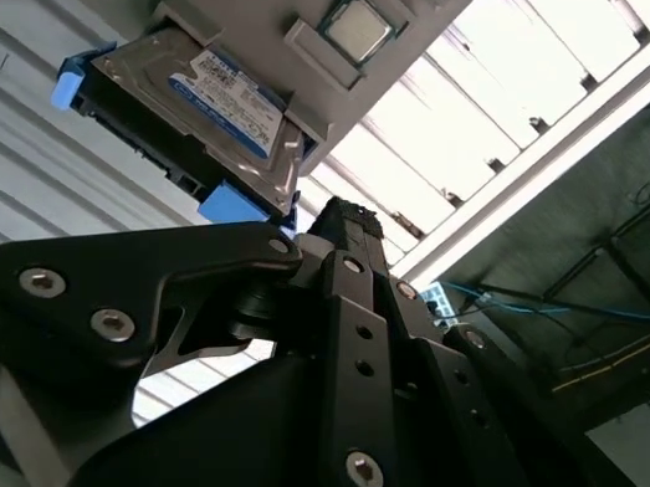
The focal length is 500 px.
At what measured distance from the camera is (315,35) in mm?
314

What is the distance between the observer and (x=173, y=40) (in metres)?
0.268

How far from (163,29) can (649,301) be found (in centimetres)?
139.9

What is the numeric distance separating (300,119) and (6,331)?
0.264 meters

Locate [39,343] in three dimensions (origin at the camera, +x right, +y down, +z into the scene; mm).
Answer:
(-39, 14, 66)

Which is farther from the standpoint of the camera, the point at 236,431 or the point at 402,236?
the point at 402,236

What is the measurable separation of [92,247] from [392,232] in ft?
1.095

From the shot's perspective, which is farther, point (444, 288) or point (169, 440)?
point (444, 288)

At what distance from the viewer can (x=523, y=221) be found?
127.2 cm

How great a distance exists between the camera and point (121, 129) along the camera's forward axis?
0.205 metres

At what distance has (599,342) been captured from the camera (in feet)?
4.682

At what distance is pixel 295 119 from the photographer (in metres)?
0.312

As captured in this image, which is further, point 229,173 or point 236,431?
point 229,173

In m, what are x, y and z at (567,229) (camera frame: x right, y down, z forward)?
(0.625, -0.037, 1.281)

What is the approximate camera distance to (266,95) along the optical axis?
0.317 m

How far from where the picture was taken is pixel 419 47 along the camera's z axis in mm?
322

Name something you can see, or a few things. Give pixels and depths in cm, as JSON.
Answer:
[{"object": "small processor chip", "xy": [356, 26], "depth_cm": 30.9}]

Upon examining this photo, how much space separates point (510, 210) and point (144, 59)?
283mm
